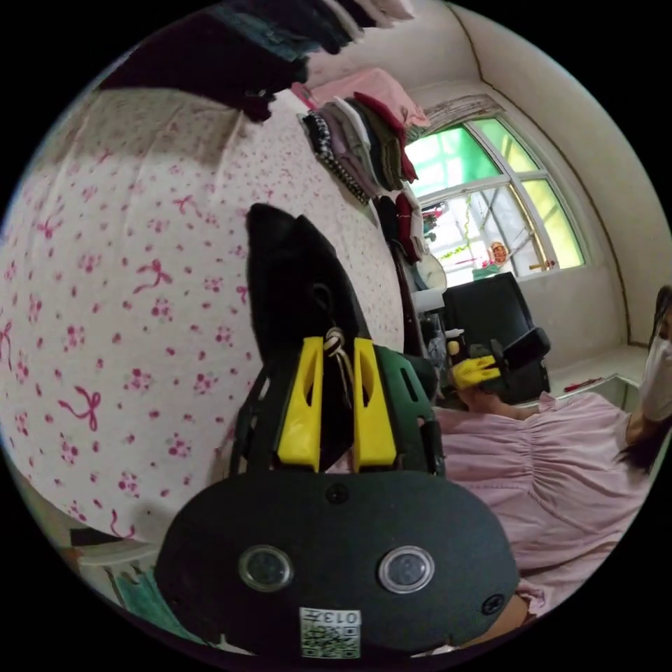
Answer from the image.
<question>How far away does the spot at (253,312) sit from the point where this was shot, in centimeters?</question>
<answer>It's roughly 22.0 centimeters from the lens.</answer>
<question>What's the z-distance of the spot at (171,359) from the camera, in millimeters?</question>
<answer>Depth: 133 millimeters.</answer>
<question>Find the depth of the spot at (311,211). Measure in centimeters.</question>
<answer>Looks like 38.4 centimeters.</answer>
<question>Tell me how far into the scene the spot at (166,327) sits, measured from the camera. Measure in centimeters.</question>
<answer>Approximately 13.3 centimeters.</answer>
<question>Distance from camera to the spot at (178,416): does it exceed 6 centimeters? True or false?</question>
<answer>true</answer>
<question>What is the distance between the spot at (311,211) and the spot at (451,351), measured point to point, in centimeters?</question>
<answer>That's roughly 133.0 centimeters.</answer>
